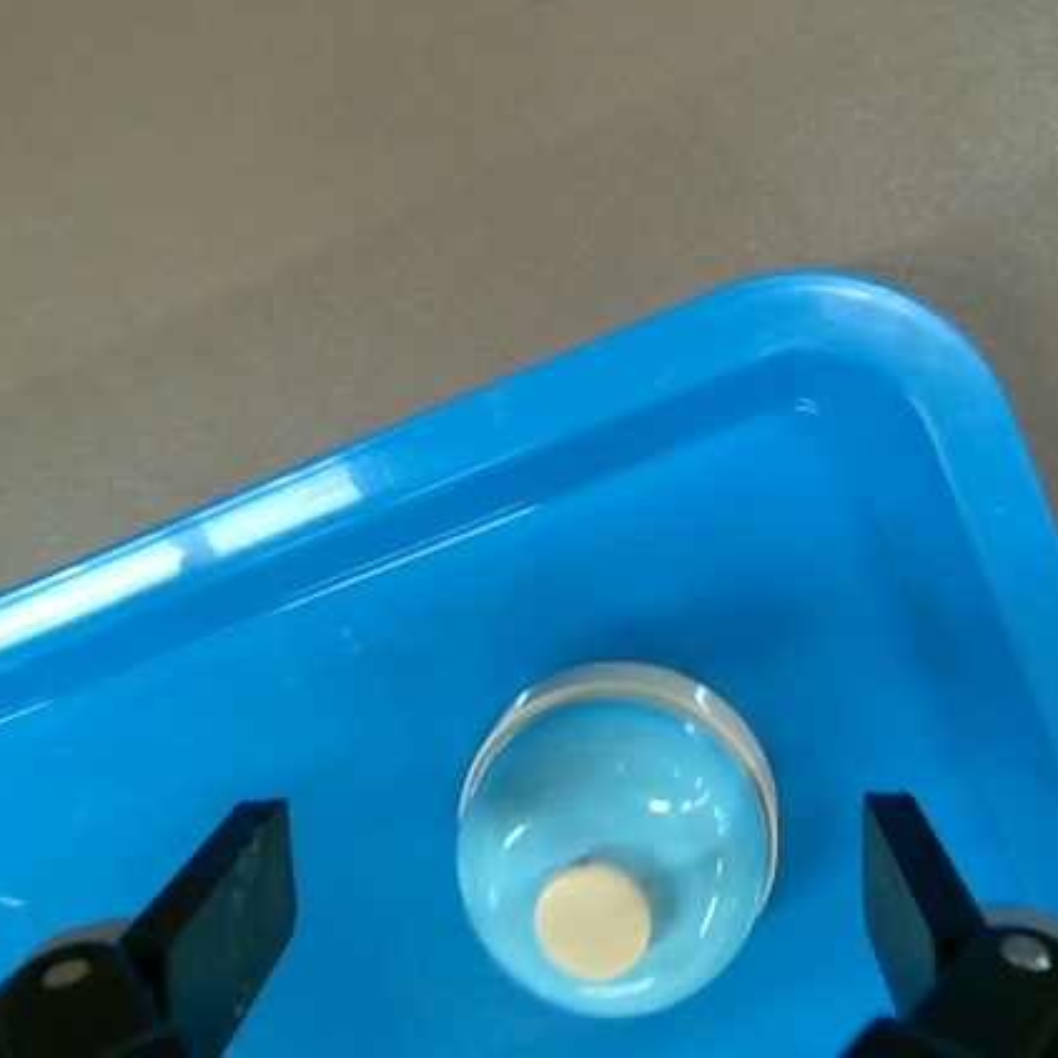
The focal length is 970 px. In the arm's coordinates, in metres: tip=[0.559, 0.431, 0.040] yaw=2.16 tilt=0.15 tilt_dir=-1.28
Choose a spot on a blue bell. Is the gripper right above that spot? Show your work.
Blue bell: pixel (612, 838)
Spot straight below the gripper: (579, 806)
Gap right in the picture ≈ 0.007 m
Gap up in the picture ≈ -0.004 m
Picture right, in the arm's axes = (cos(yaw), sin(yaw)) = (cos(2.16), sin(2.16)) = (-0.556, 0.831)
Picture up, in the arm's axes = (-sin(yaw), cos(yaw)) = (-0.831, -0.556)
Move = gap right × picture right + gap up × picture up = 0.007 × (-0.556, 0.831) + (-0.004) × (-0.831, -0.556) = (-0.001, 0.008) m
Goal = tip + move = (0.559, 0.431) + (-0.001, 0.008) = (0.558, 0.439) m
Distance to move = √((-0.001)² + 0.008²) = 0.008 m
Lined up (within 0.02 m)? 0.008 < 0.02, so yes
